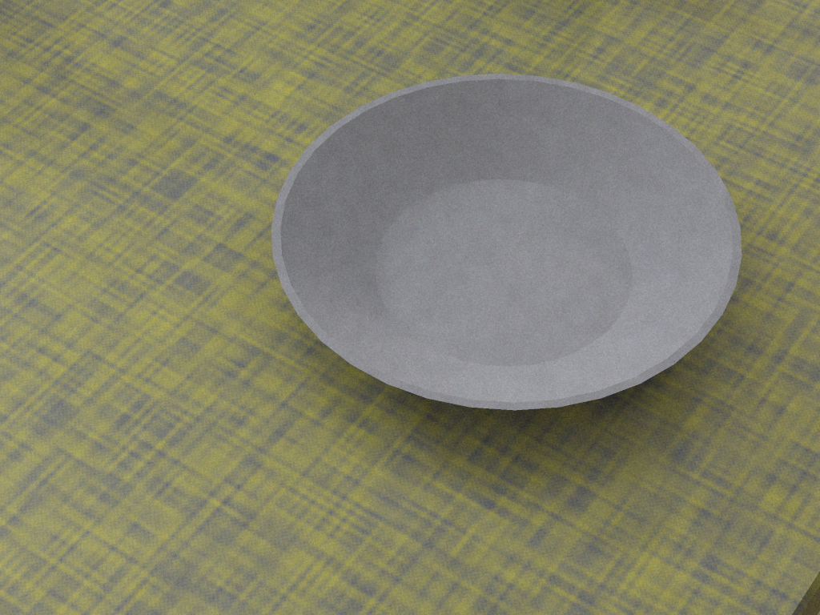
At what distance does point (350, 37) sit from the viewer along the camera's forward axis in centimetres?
69.5

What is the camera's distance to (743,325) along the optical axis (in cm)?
59.5

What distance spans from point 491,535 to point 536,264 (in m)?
0.109

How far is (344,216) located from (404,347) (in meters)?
0.060

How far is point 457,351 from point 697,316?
78mm

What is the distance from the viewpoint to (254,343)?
0.590 meters

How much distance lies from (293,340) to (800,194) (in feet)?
0.621

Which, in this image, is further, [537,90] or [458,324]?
[537,90]

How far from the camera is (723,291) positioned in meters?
0.572

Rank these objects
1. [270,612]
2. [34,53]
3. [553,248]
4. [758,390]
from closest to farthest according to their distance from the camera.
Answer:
[270,612] → [758,390] → [553,248] → [34,53]

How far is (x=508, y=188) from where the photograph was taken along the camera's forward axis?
0.632 meters

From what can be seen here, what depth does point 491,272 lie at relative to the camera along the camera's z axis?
605 mm

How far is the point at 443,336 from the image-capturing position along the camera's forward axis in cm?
58.6

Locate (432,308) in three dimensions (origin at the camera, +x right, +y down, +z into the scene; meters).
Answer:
(0.008, 0.000, 0.594)

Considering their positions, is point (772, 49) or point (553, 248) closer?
point (553, 248)

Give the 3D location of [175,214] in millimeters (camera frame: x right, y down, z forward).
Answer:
(-82, -33, 630)

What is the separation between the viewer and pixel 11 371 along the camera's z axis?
582 millimetres
